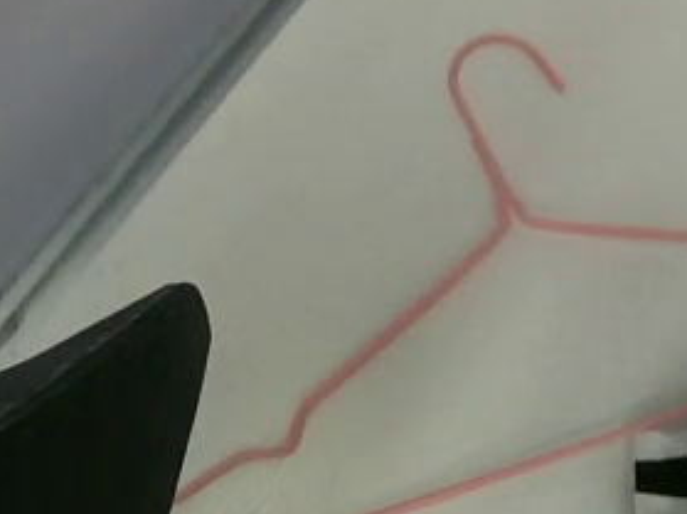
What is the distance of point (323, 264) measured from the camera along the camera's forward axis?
18.50 inches

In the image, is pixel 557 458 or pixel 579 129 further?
pixel 579 129

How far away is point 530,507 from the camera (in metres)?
0.430

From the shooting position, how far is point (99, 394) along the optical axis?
0.381 ft

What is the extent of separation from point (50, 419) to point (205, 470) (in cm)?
35.6

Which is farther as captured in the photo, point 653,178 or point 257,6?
point 257,6

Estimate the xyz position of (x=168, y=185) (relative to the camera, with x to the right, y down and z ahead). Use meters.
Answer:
(-0.083, -0.036, 0.489)

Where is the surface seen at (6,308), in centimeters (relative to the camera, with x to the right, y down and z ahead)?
(-16.2, 2.4, 50.4)

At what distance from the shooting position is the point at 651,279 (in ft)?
1.480

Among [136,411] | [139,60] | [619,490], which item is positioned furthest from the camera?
[139,60]

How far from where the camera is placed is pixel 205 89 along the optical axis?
1.704ft

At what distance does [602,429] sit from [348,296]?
134 millimetres

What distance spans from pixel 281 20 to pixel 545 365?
0.227 m

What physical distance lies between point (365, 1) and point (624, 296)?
0.675ft

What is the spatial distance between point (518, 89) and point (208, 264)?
0.177 m

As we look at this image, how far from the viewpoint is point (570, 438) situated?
0.436 meters

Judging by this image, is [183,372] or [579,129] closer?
[183,372]

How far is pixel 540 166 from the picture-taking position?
1.549 ft

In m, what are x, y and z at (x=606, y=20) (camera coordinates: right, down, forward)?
(0.140, -0.126, 0.490)

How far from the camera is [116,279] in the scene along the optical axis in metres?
0.478

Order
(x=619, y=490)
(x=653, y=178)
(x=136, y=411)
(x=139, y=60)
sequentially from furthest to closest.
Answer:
(x=139, y=60)
(x=653, y=178)
(x=619, y=490)
(x=136, y=411)

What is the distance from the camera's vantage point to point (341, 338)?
1.507 ft

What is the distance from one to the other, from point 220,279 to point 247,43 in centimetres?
13.5
